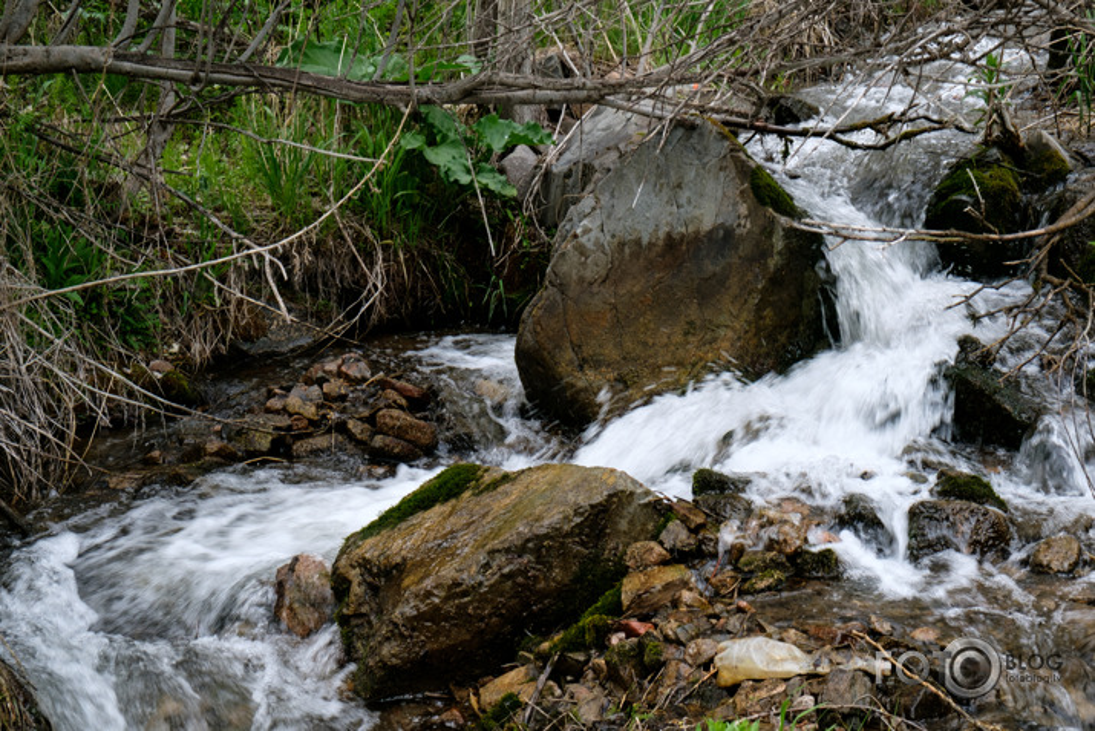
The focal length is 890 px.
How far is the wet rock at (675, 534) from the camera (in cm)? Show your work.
Endpoints: (664, 527), (694, 553)
Physical size ≈ 13.9 cm
Size in pixels = sqrt((694 - 664)^2 + (553 - 527)^2) = 40 px
Distance from the camera = focal length * physical size / size in pixels = 890 * 13.9 / 40 = 309.3 cm
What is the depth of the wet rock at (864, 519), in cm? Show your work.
Endpoints: (841, 503), (893, 537)
Physical size ≈ 22.9 cm
Size in pixels = sqrt((893 - 841)^2 + (537 - 503)^2) = 62 px
Distance from the camera = focal length * physical size / size in pixels = 890 * 22.9 / 62 = 328.7 cm
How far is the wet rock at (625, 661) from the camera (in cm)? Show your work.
Endpoints: (620, 641), (629, 690)
Physical size ≈ 14.5 cm
Size in pixels = sqrt((629 - 620)^2 + (690 - 641)^2) = 50 px
Distance from the camera = focal length * physical size / size in pixels = 890 * 14.5 / 50 = 258.1 cm
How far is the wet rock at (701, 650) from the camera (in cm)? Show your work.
Endpoints: (684, 652), (717, 652)
Physical size ≈ 9.4 cm
Size in pixels = 717 - 684 = 33 px
Distance from the camera = focal length * physical size / size in pixels = 890 * 9.4 / 33 = 253.5 cm
